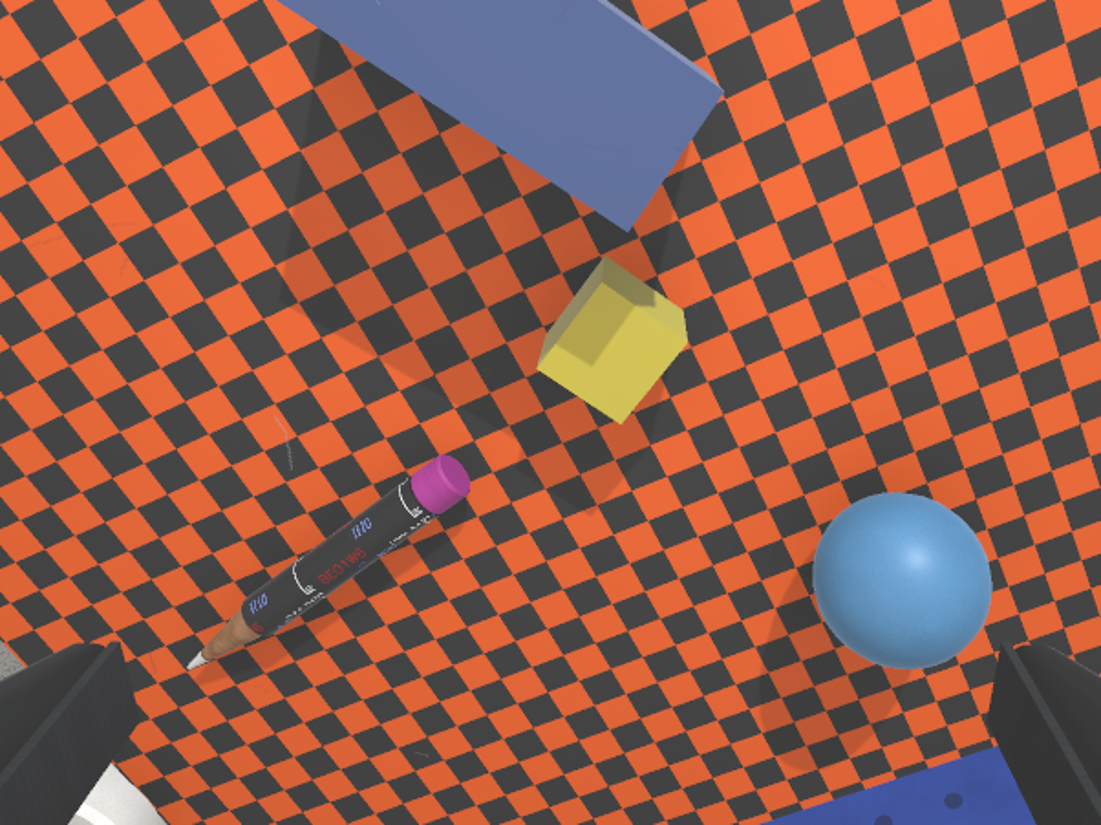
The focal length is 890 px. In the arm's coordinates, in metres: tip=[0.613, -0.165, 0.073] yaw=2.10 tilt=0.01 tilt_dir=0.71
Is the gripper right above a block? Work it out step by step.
Block: pixel (613, 341)
Where the gripper would land: (603, 295)
Error right in the image ≈ 0.003 m
Error up in the image ≈ -0.015 m
Image right, in the arm's axes = (cos(yaw), sin(yaw)) = (cos(2.10), sin(2.10)) = (-0.505, 0.863)
Image up, in the arm's axes = (-sin(yaw), cos(yaw)) = (-0.863, -0.505)
Move = error right × image right + error up × image up = 0.003 × (-0.505, 0.863) + (-0.015) × (-0.863, -0.505) = (0.011, 0.010) m
New position = tip + move = (0.613, -0.165) + (0.011, 0.010) = (0.624, -0.155) m
Distance to move = √(0.011² + 0.010²) = 0.015 m
Lined up (within 0.02 m)? 0.015 < 0.02, so yes
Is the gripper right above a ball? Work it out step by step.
Ball: pixel (902, 580)
Where the gripper would land: (603, 295)
Error right in the image ≈ 0.090 m
Error up in the image ≈ -0.083 m
Image right, in the arm's axes = (cos(yaw), sin(yaw)) = (cos(2.10), sin(2.10)) = (-0.505, 0.863)
Image up, in the arm's axes = (-sin(yaw), cos(yaw)) = (-0.863, -0.505)
Move = error right × image right + error up × image up = 0.090 × (-0.505, 0.863) + (-0.083) × (-0.863, -0.505) = (0.026, 0.120) m
New position = tip + move = (0.613, -0.165) + (0.026, 0.120) = (0.639, -0.045) m
Distance to move = √(0.026² + 0.120²) = 0.123 m
Lined up (within 0.02 m)? 0.123 ≥ 0.02, so no
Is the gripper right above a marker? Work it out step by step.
Marker: pixel (342, 555)
Where the gripper would land: (603, 295)
Error right in the image ≈ -0.092 m
Error up in the image ≈ -0.098 m
Image right, in the arm's axes = (cos(yaw), sin(yaw)) = (cos(2.10), sin(2.10)) = (-0.505, 0.863)
Image up, in the arm's axes = (-sin(yaw), cos(yaw)) = (-0.863, -0.505)
Move = error right × image right + error up × image up = -0.092 × (-0.505, 0.863) + (-0.098) × (-0.863, -0.505) = (0.131, -0.030) m
New position = tip + move = (0.613, -0.165) + (0.131, -0.030) = (0.744, -0.195) m
Distance to move = √(0.131² + (-0.030)²) = 0.134 m
Lined up (within 0.02 m)? 0.134 ≥ 0.02, so no
